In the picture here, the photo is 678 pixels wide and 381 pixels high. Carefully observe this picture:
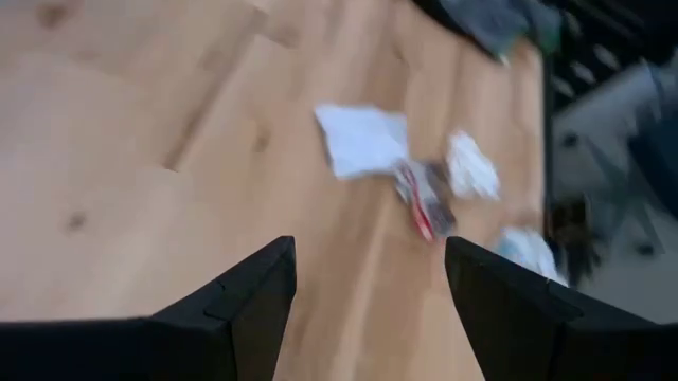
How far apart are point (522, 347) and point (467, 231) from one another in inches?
11.25

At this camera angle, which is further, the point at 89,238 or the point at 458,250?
the point at 89,238

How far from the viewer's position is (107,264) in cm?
22.5

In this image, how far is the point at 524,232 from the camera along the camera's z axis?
0.350 m

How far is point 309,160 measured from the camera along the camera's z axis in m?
0.306

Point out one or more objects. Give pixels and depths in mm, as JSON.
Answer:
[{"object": "scraps", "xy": [360, 138], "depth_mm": 330}]

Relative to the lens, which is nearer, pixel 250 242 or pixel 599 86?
pixel 250 242

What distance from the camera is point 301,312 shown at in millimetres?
257

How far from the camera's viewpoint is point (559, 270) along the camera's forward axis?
1.152 ft

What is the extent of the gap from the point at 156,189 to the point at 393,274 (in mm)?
200

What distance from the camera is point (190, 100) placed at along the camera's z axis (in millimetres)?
287

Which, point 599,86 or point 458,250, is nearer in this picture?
point 458,250

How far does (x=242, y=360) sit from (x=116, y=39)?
1.047 ft

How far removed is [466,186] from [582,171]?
166.0 centimetres

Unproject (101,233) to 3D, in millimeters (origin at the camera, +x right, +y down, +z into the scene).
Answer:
(-162, 27, 230)

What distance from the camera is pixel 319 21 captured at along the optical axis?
0.371 metres

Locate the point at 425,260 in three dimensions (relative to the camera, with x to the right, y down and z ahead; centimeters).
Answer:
(7.6, 6.1, 31.0)

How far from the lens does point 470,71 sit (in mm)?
432
